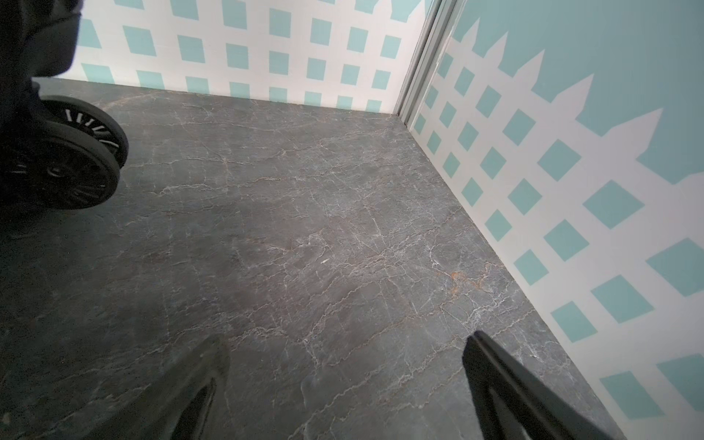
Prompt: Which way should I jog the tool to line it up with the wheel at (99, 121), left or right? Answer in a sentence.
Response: Relative to the gripper, the wheel at (99, 121) is on the left.

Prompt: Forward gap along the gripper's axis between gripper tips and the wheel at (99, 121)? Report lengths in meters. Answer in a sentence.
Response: Along the gripper's pointing direction, the wheel at (99, 121) lies ahead of the fingertips by 0.143 meters.

